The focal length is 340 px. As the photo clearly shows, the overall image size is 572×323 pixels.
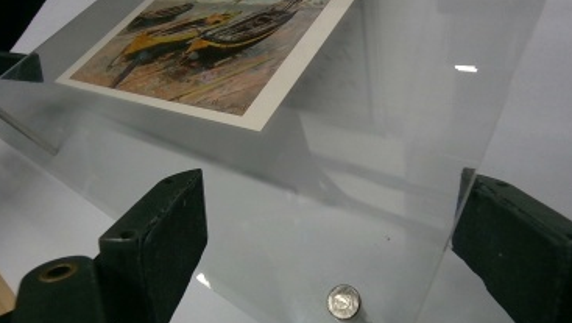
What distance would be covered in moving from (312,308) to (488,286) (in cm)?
8.3

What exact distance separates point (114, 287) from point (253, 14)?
156mm

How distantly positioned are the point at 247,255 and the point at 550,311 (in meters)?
0.132

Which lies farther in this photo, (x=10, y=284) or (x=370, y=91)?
(x=10, y=284)

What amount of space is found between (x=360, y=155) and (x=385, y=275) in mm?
57

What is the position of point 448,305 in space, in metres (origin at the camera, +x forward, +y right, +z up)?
(0.123, 0.061, -0.054)

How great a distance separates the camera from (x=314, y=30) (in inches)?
6.11

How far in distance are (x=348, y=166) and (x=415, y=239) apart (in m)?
0.047

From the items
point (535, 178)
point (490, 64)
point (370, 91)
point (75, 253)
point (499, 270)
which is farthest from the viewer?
point (75, 253)

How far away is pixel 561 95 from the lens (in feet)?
0.436

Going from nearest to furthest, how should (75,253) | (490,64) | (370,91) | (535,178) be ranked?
(535,178)
(490,64)
(370,91)
(75,253)

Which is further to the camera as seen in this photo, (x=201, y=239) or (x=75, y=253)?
(x=75, y=253)

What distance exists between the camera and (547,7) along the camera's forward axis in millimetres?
150

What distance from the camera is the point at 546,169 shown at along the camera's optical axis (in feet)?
0.411

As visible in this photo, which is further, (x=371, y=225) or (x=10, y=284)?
(x=10, y=284)

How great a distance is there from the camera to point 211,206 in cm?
19.7

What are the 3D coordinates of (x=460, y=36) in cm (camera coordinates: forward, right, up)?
(16.5, 8.7, 6.2)

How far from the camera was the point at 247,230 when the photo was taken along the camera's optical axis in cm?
17.9

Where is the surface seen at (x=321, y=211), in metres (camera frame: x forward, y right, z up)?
(0.163, 0.018, -0.024)

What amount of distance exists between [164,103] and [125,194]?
10.6 cm

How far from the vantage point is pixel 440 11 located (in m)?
0.176

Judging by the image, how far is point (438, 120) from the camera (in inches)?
6.02

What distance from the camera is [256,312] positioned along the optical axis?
0.518ft
